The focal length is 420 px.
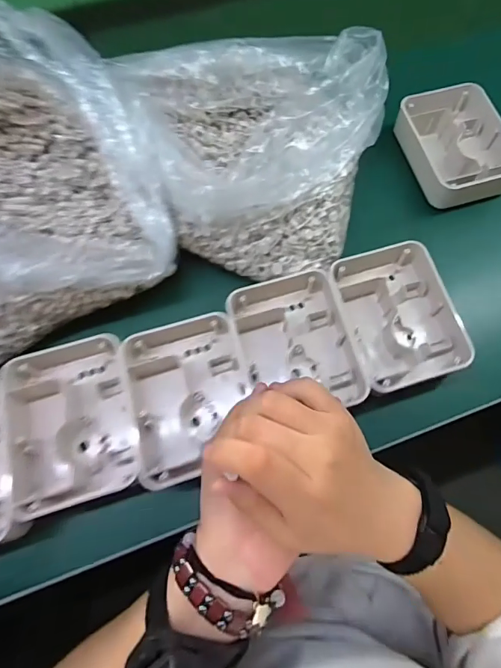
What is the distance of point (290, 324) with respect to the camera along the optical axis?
408 mm

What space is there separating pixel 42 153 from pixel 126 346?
215 millimetres

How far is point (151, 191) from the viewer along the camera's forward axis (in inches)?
14.72

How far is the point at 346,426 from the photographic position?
24.6cm

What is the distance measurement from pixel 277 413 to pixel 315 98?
32.9 centimetres

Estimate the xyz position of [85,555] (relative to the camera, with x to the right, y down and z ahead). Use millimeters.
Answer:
(-142, 193, 412)

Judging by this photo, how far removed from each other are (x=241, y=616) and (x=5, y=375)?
267mm

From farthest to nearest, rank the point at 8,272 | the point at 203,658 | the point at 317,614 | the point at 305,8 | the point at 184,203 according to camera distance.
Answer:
the point at 305,8 > the point at 317,614 > the point at 184,203 > the point at 8,272 > the point at 203,658

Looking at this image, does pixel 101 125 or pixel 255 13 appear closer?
pixel 101 125

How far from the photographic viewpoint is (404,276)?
41.6cm

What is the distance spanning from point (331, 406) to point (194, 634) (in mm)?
147

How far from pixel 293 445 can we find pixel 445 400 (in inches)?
25.78

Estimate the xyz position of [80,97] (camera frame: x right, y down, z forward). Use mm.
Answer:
(-137, -195, 342)

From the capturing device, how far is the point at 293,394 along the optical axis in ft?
0.819

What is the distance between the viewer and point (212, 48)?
38.6 cm

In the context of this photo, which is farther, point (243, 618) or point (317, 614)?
point (317, 614)

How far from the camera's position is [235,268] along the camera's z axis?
1.337ft

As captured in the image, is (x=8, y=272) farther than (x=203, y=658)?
Yes

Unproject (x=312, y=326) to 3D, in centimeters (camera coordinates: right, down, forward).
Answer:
(6.1, -0.9, 39.7)

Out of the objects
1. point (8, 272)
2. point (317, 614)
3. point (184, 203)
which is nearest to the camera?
point (8, 272)

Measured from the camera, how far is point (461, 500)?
1.053 m

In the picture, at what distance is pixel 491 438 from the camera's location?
3.246 ft

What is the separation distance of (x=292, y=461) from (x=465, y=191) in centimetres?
34.9
